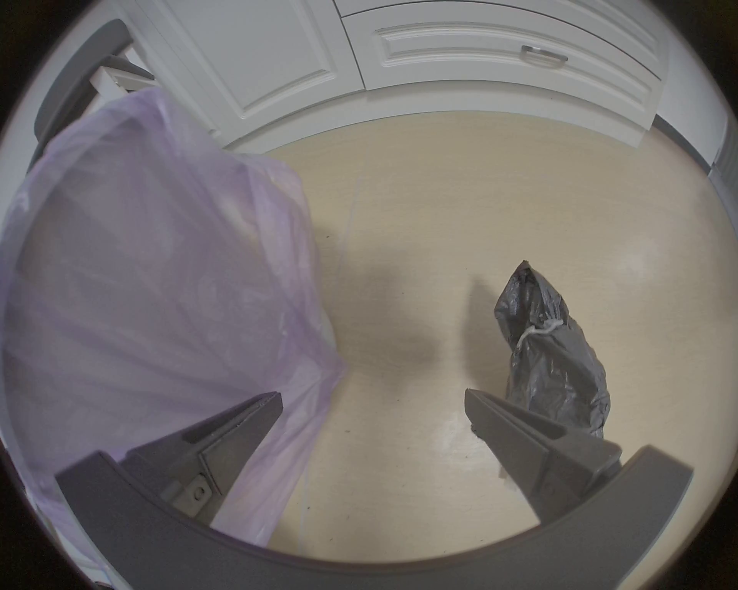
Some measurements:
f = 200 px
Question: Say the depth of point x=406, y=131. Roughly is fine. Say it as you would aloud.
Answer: Thirty-five centimetres.

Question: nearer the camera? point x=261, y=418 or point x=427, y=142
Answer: Point x=261, y=418.

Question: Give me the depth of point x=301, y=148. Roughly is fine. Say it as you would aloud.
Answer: Forty-five centimetres.

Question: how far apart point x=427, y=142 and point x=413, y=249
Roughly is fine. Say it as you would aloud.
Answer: Twenty-six centimetres.

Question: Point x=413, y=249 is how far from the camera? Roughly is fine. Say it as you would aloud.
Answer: Twenty-four centimetres.

